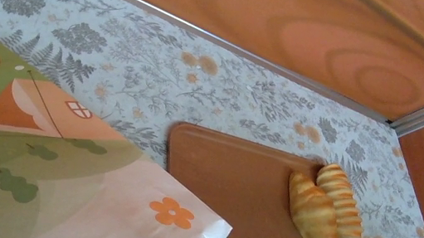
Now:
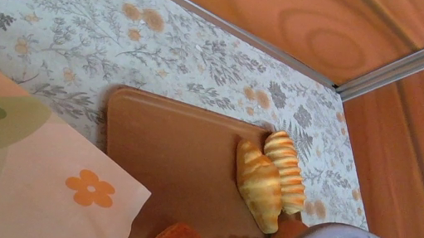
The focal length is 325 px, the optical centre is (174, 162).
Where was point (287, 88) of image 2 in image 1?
[337, 123]
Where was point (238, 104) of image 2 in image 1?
[289, 138]
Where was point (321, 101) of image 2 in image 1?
[374, 136]
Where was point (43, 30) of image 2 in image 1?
[117, 76]
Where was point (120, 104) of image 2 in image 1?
[181, 138]
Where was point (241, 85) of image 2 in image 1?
[291, 121]
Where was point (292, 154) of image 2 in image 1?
[346, 186]
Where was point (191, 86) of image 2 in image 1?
[243, 122]
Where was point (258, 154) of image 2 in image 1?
[311, 185]
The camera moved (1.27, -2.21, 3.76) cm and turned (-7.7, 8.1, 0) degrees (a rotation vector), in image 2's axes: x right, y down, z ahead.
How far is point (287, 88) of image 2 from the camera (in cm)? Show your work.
Same point in image 1: (337, 123)
Lens distortion: small
Corrected for the turn = (337, 123) rotated by (7.7, -8.1, 0) degrees = (286, 81)
Shift in y = 81 - 88 = -7 px, too small to triangulate
Estimated depth ~ 70.0 cm
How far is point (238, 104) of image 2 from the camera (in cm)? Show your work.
Same point in image 1: (289, 138)
Lens distortion: small
Corrected for the turn = (289, 138) rotated by (7.7, -8.1, 0) degrees = (241, 95)
Shift in y = 95 - 104 = -9 px, too small to triangulate
Estimated depth ~ 57.7 cm
